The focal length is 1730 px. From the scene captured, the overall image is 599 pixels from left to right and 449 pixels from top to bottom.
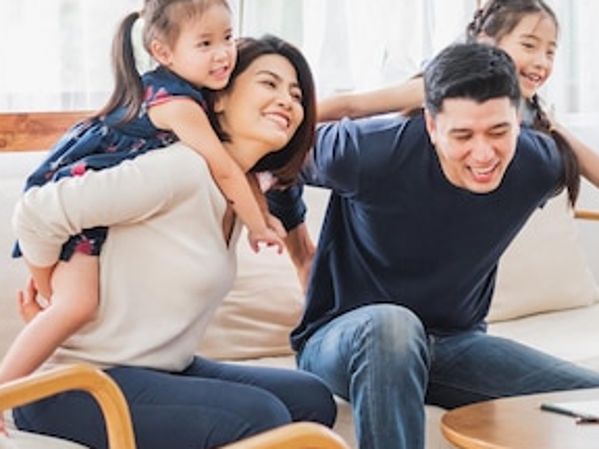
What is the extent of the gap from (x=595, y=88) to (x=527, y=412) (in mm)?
2324

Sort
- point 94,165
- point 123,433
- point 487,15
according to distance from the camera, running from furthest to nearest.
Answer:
1. point 487,15
2. point 94,165
3. point 123,433

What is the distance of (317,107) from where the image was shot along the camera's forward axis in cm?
326

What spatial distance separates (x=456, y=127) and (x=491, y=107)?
0.07 meters

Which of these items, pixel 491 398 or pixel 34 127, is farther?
pixel 34 127

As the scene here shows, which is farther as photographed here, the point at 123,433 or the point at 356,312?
the point at 356,312

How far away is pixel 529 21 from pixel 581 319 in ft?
2.66

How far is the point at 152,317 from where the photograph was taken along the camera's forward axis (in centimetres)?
291

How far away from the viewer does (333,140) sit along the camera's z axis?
125 inches

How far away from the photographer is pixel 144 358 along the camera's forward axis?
2906mm

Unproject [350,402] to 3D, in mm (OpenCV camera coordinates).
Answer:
(92, 321, 3131)

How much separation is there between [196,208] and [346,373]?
42 centimetres

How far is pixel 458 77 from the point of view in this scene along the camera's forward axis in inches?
119

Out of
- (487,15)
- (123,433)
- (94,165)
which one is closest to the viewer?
(123,433)

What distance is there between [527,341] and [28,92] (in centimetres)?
125

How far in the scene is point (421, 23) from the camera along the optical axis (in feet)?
14.8

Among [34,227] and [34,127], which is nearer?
[34,227]

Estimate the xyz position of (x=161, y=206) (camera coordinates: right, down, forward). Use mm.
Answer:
(-231, -30, 2901)

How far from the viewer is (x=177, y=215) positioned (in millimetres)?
2925

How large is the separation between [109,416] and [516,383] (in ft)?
3.09

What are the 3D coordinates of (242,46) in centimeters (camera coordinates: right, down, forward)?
(-10, -32, 313)

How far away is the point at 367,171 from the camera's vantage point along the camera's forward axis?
3153 mm

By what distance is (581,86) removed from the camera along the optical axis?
4.92 metres
